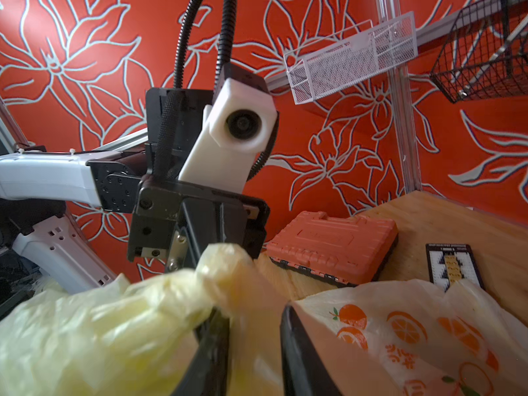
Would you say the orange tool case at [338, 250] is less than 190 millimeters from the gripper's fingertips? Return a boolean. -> false
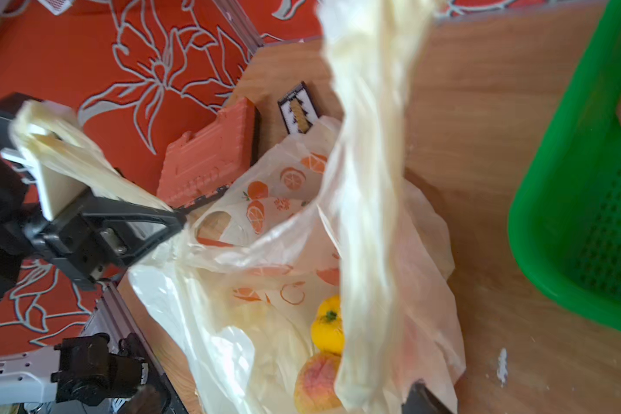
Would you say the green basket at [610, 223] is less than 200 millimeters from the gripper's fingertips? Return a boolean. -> false
